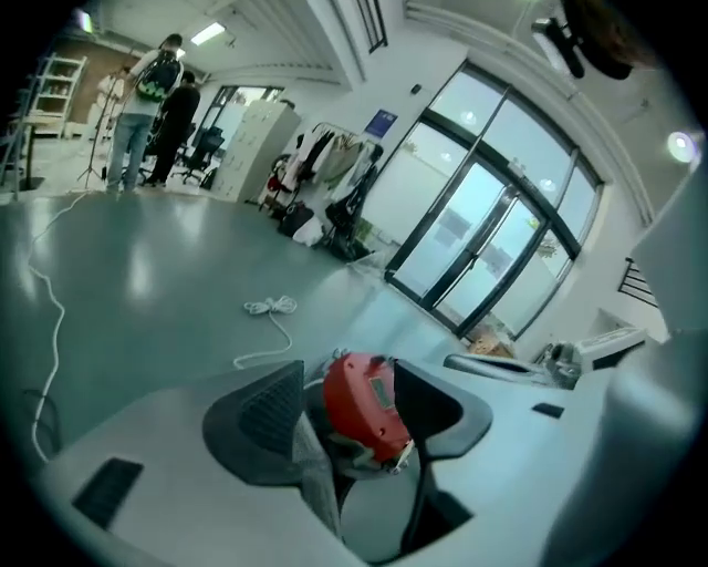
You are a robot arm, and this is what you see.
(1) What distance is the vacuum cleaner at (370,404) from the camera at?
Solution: 222 millimeters
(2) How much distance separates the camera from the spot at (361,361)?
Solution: 302 millimeters
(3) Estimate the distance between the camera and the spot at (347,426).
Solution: 204 millimeters
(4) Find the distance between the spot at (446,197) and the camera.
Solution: 2159 millimeters
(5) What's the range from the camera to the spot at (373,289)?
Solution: 2063 millimeters
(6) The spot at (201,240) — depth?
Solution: 908 millimeters
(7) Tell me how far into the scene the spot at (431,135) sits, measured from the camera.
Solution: 1954 millimeters
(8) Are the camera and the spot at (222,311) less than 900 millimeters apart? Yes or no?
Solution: yes
